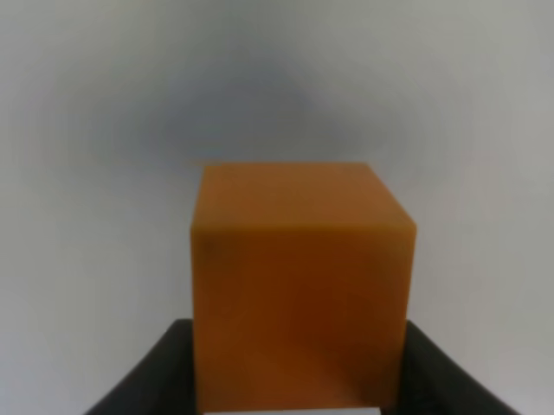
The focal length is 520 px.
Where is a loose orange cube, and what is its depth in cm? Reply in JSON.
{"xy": [299, 285], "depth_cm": 9.4}
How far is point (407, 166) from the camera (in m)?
0.172
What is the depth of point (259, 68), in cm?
16.3
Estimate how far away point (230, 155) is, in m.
0.172
